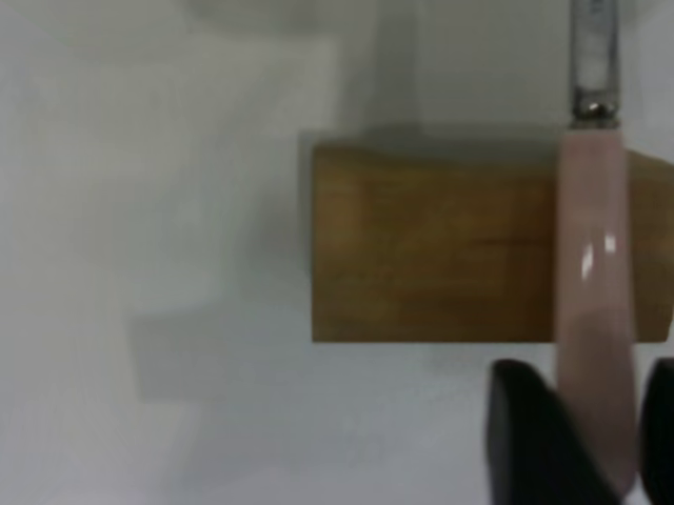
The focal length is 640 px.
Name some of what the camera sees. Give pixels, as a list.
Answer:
- pink handle (594, 273)

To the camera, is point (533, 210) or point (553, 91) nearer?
point (533, 210)

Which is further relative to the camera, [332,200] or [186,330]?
[186,330]

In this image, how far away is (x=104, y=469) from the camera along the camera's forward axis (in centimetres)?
17.1

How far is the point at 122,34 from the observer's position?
0.138 meters

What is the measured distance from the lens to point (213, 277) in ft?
0.510

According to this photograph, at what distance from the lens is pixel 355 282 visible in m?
0.125

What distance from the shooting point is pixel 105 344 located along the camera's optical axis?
160 mm

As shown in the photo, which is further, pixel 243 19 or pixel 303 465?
pixel 303 465

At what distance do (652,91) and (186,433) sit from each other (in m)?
0.140

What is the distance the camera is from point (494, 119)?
147 millimetres

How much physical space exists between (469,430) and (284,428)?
4.9cm

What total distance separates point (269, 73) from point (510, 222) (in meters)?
0.062

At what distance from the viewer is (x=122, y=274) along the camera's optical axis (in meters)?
0.154

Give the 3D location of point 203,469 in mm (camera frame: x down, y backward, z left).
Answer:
(56, -172, 37)

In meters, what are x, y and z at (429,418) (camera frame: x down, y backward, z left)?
(0.042, -0.171, -0.022)

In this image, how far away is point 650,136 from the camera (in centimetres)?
15.0

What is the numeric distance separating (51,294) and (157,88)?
56mm
